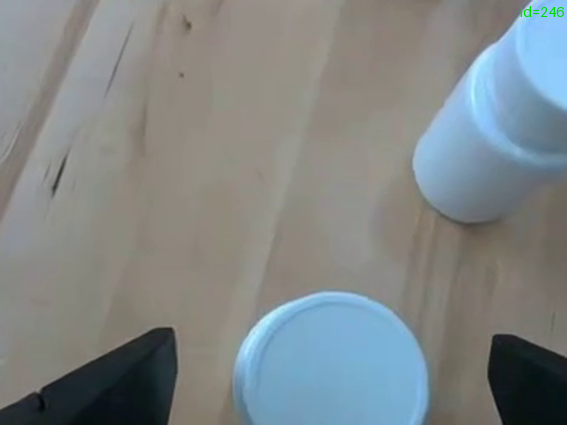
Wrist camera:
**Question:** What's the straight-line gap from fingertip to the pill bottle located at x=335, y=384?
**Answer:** around 14 mm

